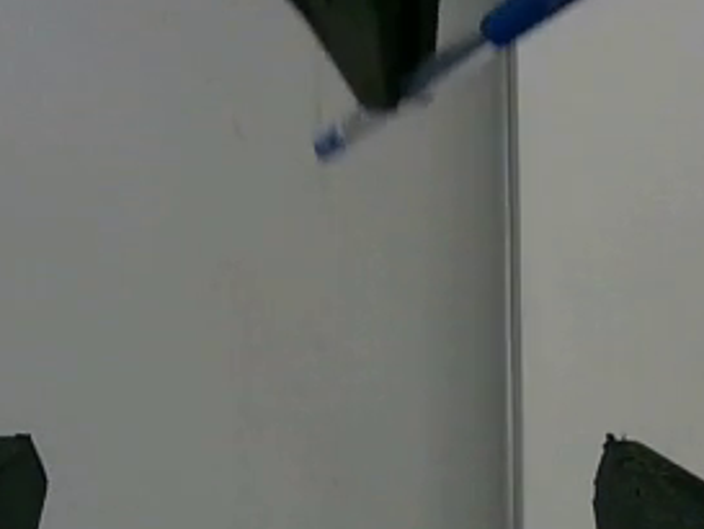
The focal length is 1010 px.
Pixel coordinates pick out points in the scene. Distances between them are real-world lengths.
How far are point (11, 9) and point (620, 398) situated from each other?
0.499 m

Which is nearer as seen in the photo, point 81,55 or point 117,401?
point 117,401

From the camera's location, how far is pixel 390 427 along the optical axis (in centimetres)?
75.8

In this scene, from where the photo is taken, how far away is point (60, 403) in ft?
2.188

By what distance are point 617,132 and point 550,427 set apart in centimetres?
20.8

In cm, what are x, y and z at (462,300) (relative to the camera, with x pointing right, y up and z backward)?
(8.9, -3.0, -81.4)

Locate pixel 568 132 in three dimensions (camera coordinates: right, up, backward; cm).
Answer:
(16.0, 9.6, -75.4)

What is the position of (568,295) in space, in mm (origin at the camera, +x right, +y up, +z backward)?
(153, -23, -715)

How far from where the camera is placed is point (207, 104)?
773 millimetres

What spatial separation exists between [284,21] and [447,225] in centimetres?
20.7

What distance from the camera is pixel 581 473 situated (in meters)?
0.661

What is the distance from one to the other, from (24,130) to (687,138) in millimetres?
441

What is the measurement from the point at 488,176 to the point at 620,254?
8.30 inches

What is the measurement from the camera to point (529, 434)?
729mm

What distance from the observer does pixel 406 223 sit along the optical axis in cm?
81.3

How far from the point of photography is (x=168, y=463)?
685mm

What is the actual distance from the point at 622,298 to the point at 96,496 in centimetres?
36.9

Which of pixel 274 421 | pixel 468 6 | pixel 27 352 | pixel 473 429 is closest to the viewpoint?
pixel 27 352

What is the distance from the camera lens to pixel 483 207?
84.6 centimetres

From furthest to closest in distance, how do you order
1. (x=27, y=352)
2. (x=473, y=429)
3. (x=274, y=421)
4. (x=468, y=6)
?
(x=468, y=6)
(x=473, y=429)
(x=274, y=421)
(x=27, y=352)

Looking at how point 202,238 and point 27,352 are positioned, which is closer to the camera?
point 27,352

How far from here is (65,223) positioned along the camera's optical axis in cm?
70.3
